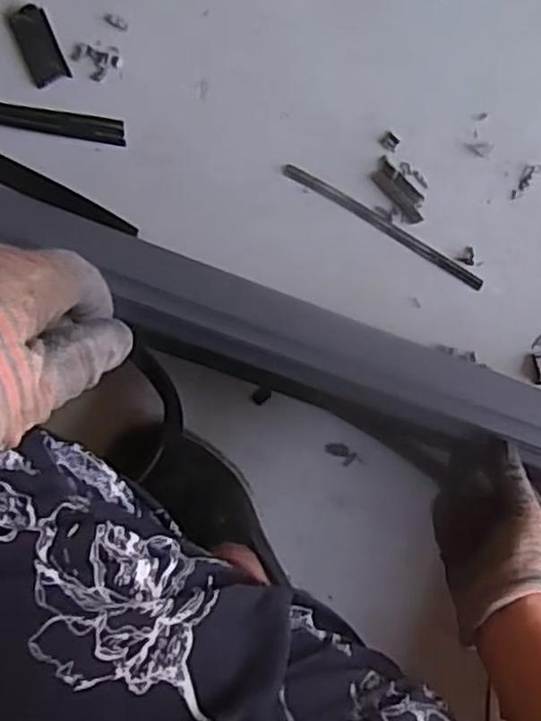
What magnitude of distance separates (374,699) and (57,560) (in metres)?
0.177

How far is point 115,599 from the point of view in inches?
11.32

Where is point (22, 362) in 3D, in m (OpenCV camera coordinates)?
(-0.080, 0.001, 0.250)

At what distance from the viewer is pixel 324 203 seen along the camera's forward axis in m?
0.690

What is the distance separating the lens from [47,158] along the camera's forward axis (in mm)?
681

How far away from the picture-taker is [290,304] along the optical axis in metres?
0.469

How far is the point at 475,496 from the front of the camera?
50.6cm

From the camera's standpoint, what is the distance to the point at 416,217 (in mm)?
679

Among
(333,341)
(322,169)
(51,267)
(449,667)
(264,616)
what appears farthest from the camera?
(322,169)

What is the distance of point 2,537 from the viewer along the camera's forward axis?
0.904 ft

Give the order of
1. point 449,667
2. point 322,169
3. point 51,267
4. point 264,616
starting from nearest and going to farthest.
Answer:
point 51,267 < point 264,616 < point 449,667 < point 322,169

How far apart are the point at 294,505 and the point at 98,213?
32.3 cm

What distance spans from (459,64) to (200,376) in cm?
40.0

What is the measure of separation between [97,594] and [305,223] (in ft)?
1.551

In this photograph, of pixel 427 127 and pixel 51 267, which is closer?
pixel 51 267

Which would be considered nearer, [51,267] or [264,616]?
[51,267]

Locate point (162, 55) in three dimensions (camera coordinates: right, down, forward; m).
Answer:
(-0.094, -0.284, 0.689)

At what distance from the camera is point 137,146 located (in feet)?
2.248

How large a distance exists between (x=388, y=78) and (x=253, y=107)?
0.134m

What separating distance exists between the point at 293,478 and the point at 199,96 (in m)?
0.373

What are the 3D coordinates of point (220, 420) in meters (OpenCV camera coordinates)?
(-0.041, 0.057, 0.660)

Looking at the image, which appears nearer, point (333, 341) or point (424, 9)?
point (333, 341)

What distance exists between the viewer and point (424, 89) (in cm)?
68.5
